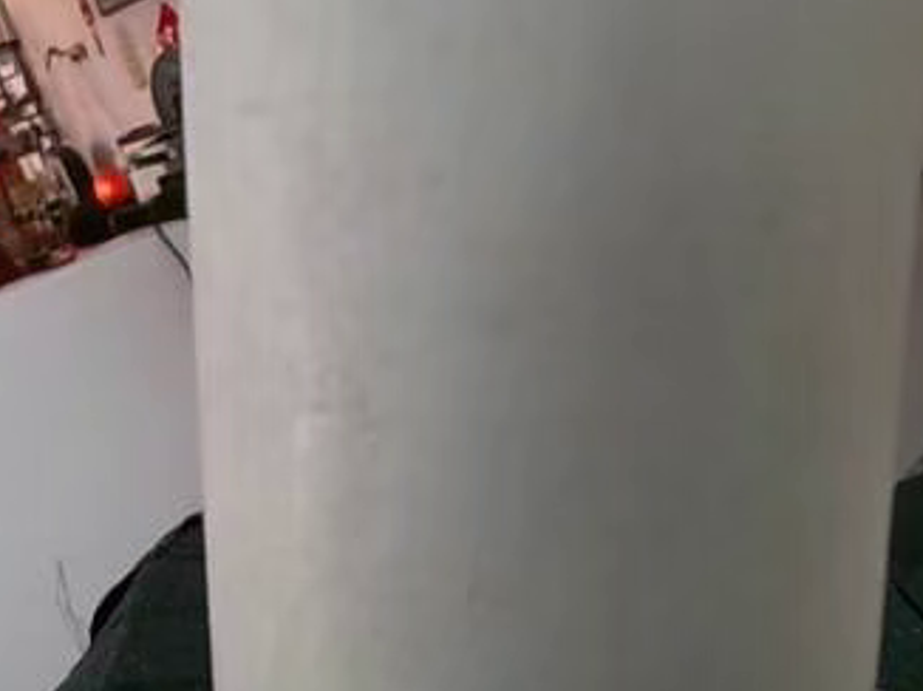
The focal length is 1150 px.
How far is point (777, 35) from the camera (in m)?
0.052
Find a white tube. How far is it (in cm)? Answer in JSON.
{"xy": [556, 4], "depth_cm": 5.0}
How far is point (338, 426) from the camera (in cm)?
5.3
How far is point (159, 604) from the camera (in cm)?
7.5
